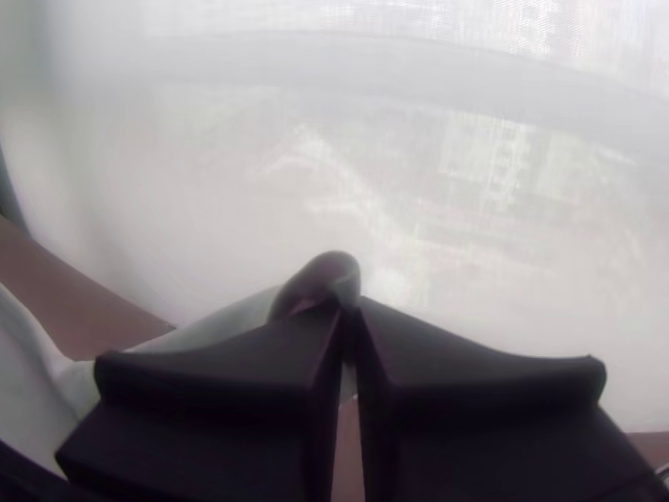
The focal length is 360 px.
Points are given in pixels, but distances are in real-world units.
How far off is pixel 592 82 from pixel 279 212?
13.82 inches

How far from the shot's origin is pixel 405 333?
65 mm

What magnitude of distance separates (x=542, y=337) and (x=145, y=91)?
22.27 inches

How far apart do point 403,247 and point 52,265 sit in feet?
1.312

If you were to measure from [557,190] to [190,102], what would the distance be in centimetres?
40.9

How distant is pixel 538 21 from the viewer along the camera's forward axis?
0.220m

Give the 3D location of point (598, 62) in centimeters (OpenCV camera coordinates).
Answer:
(23.3, -16.1, 21.9)

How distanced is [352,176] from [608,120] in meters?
0.262

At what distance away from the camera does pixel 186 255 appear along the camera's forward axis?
50.9cm

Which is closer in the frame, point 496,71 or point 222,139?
point 496,71

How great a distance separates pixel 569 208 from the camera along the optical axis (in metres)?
0.283

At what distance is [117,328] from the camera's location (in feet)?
0.891

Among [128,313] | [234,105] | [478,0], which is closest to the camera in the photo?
[478,0]

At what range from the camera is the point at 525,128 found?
0.275m

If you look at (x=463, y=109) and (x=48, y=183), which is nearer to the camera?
(x=463, y=109)

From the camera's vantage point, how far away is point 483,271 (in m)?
0.338

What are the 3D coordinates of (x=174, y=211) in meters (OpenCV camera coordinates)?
(-0.226, -0.051, 0.470)

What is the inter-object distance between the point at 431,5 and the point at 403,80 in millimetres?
76

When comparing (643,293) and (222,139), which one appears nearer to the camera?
(643,293)

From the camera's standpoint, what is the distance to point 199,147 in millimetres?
402

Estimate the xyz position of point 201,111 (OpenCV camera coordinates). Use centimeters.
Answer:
(-15.7, -15.9, 37.6)

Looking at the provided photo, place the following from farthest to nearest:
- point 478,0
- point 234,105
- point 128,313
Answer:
point 234,105
point 128,313
point 478,0

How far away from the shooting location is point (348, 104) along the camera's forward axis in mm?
322
